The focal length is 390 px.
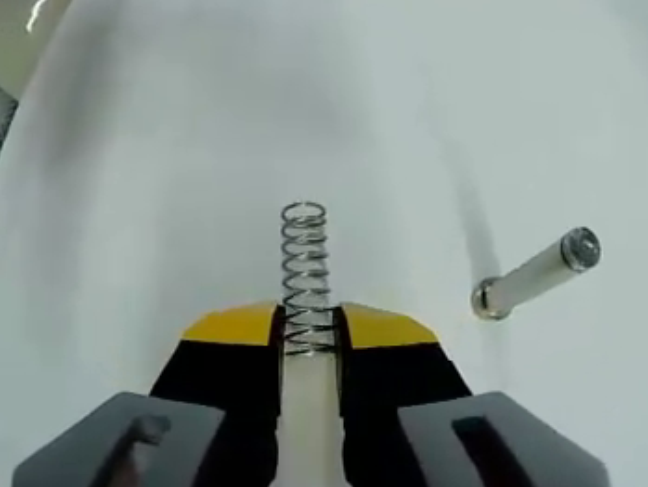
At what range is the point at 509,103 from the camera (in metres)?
0.178

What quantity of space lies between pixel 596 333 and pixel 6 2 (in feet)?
7.808

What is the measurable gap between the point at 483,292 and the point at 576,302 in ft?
0.151

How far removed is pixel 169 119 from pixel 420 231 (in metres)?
0.117

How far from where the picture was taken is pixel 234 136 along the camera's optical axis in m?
0.158

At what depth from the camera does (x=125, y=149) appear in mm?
151

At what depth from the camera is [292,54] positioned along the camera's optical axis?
0.589 feet

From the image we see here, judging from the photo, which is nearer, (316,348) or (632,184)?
(316,348)

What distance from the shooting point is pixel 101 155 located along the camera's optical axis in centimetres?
15.0

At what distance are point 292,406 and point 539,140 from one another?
0.161 metres

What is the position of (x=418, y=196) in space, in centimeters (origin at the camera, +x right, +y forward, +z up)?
(3.8, 15.4, 1.8)

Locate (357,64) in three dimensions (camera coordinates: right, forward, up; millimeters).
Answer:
(18, 180, 88)

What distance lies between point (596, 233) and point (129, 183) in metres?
0.207

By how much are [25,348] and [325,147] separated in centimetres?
14.8

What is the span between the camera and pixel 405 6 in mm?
203

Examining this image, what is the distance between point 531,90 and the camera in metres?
0.183

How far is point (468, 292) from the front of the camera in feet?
0.458

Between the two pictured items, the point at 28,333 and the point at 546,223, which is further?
the point at 546,223

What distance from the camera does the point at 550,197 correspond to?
158mm

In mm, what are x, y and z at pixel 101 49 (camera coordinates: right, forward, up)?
(-125, 174, 103)

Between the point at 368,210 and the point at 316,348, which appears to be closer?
the point at 316,348
